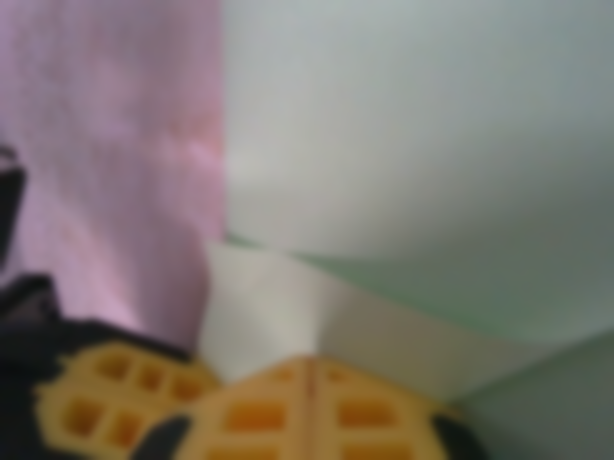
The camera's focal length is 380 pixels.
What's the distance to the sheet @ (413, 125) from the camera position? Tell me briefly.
Maybe 68 millimetres.

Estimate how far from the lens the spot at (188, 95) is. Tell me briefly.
About 123 millimetres from the camera.

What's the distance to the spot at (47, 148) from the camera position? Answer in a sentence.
The camera is 291 millimetres from the spot at (47, 148).

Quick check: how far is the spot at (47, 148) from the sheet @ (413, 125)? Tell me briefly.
About 318 millimetres apart.

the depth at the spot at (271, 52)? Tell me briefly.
About 92 millimetres from the camera.

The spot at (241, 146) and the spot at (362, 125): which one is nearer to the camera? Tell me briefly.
The spot at (362, 125).

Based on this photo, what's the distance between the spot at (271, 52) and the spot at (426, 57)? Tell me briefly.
Roughly 43 millimetres in a straight line.

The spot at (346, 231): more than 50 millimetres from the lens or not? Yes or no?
yes

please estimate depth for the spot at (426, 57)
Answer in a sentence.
It's 64 millimetres away.

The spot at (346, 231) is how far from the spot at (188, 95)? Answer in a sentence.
The distance is about 77 millimetres.

